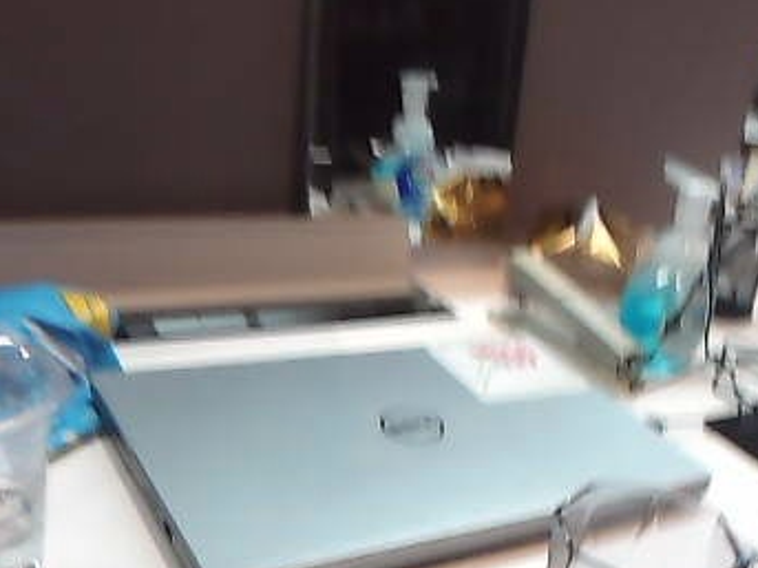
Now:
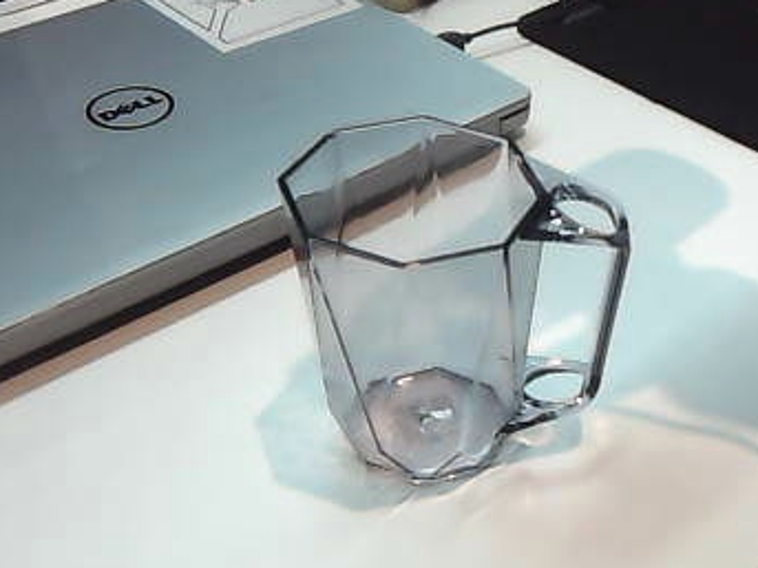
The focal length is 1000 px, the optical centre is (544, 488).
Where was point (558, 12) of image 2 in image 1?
[736, 424]
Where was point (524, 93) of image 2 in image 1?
[707, 475]
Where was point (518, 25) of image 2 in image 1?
[703, 425]
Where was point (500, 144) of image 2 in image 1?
[712, 513]
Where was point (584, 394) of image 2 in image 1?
out of view
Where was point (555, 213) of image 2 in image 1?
out of view
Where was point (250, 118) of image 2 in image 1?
[499, 451]
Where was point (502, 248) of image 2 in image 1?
out of view
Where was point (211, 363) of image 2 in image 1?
out of view
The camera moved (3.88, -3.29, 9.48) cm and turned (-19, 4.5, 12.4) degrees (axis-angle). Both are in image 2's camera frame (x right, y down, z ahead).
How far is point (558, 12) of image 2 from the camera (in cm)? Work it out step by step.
In image 1: (736, 424)
Lens distortion: small
With the camera's turn undone = (736, 424) rotated by (19, -4.5, -12.4) degrees = (611, 40)
Shift in x = 611 - 558 = 53 px
Pixels from centre = 611 - 544 = 67 px
Depth = (focal length × move right - pixels from centre × move ahead) / shift = (1000 × 3.88 - 67 × 9.48) / 53 = (3880 - 635.16) / 53 = 3244.84 / 53 = 61.2 cm
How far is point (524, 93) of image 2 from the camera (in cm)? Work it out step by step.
In image 1: (707, 475)
Lens distortion: small
With the camera's turn undone = (707, 475) rotated by (19, -4.5, -12.4) degrees = (591, 104)
Shift in x = 591 - 524 = 67 px
Pixels from centre = 591 - 544 = 47 px
Depth = (focal length × move right - pixels from centre × move ahead) / shift = (1000 × 3.88 - 47 × 9.48) / 67 = (3880 - 445.56) / 67 = 3434.44 / 67 = 51.3 cm
